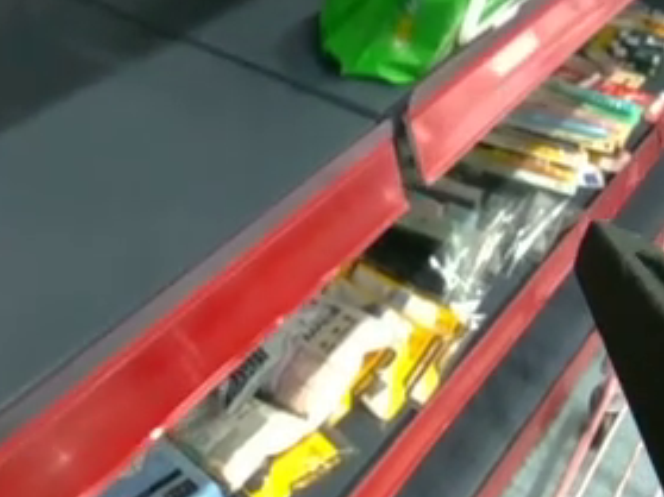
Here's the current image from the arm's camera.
**Question:** Which one is closer to the lens, the spot at (67, 315) or the spot at (546, 15), in this image?
(A) the spot at (67, 315) (B) the spot at (546, 15)
**Answer:** (A)

**Question:** Estimate depth: the spot at (648, 326).
(A) 172 mm (B) 117 mm (C) 253 mm
**Answer:** (B)

**Question:** How far back from the lens is the spot at (598, 139)?
(A) 1077 mm (B) 2206 mm
**Answer:** (A)

